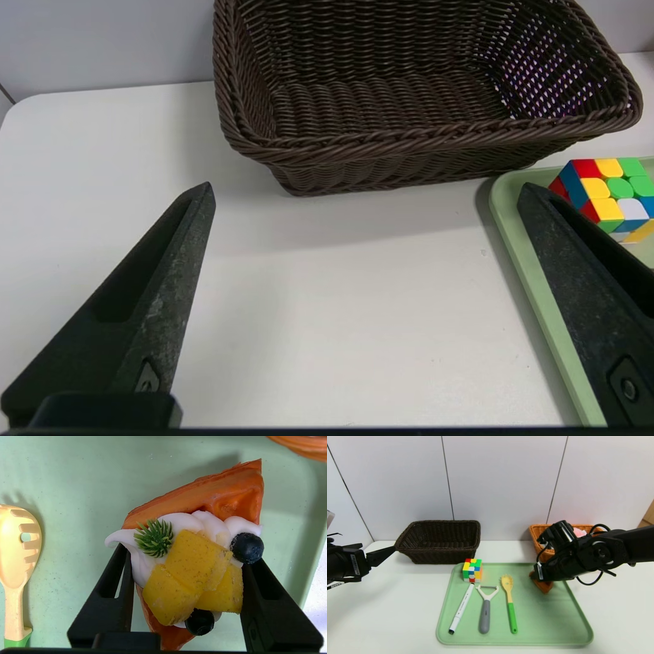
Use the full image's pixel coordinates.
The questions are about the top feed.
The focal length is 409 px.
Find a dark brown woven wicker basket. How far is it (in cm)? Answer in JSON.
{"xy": [421, 140], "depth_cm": 25.6}
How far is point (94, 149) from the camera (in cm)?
37.3
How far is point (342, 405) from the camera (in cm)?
26.2
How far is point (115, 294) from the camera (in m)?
0.078
